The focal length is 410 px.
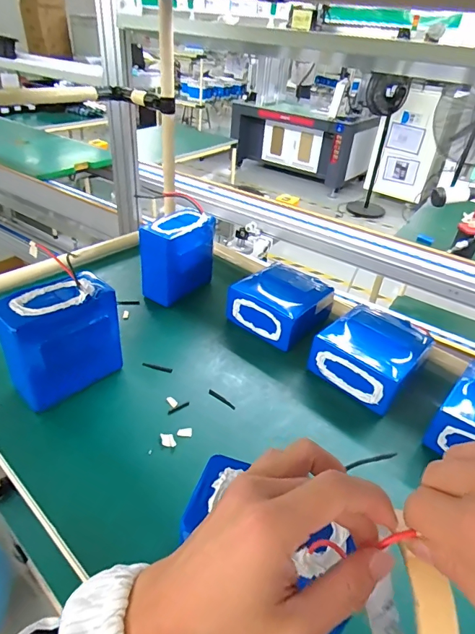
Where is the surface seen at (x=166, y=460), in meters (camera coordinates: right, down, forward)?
(-0.093, 0.187, 0.531)

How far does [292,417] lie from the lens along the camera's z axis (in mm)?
596

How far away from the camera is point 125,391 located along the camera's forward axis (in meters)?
0.62

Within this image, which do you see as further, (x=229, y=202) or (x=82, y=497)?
(x=229, y=202)

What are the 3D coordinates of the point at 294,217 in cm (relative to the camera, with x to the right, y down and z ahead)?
(22.9, -39.6, 162.1)

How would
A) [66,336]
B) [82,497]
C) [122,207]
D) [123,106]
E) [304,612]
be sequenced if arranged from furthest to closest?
[122,207] > [123,106] > [66,336] > [82,497] > [304,612]

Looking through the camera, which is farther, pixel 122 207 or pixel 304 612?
pixel 122 207

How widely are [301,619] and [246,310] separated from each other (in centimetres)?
56.8

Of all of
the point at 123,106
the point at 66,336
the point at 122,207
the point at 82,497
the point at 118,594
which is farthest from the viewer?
the point at 122,207

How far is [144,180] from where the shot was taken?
131.9 cm

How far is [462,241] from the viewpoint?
52.37 inches

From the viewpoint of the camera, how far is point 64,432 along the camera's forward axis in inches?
21.70

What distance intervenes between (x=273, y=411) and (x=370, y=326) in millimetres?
212

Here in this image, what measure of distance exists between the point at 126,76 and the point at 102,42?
0.09 meters

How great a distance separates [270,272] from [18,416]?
470mm

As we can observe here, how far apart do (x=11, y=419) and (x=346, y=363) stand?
0.49 meters

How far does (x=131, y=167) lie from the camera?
1.26 metres

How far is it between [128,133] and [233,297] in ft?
2.44

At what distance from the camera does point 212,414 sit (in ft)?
1.94

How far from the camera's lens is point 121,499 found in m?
0.49

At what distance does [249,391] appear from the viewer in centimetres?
63.6

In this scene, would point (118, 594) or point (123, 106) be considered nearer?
point (118, 594)

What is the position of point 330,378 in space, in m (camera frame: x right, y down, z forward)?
(0.148, 0.096, 0.642)
